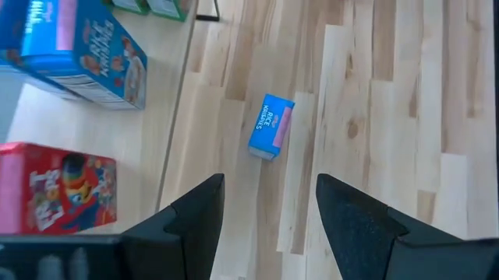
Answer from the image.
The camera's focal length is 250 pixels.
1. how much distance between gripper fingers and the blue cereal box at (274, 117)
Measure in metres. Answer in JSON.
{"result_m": 0.224}
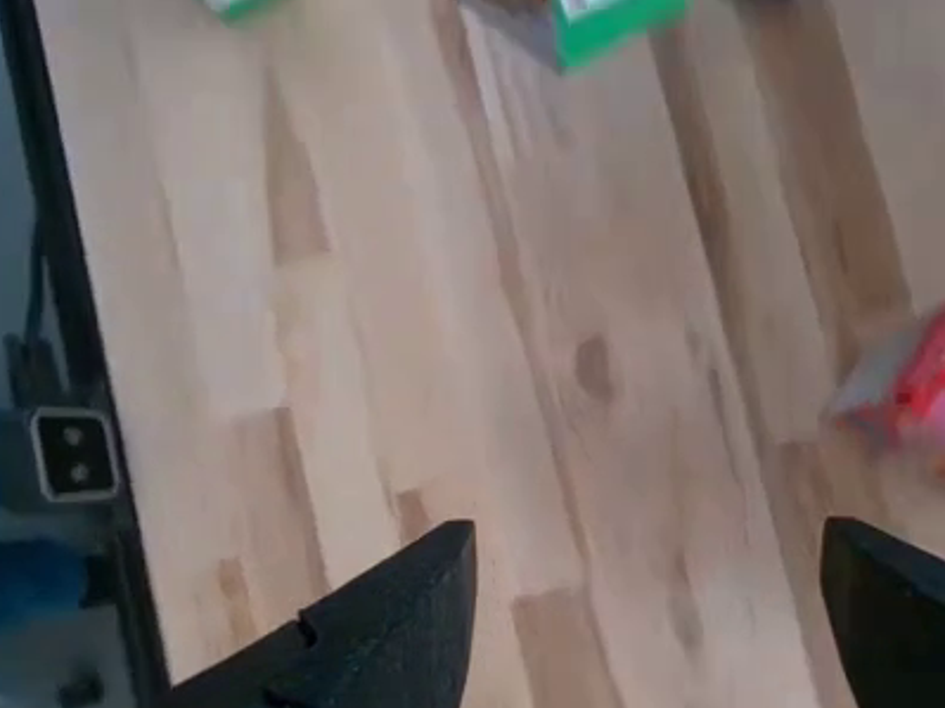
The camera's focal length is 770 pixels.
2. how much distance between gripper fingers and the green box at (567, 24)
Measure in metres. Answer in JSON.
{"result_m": 0.160}
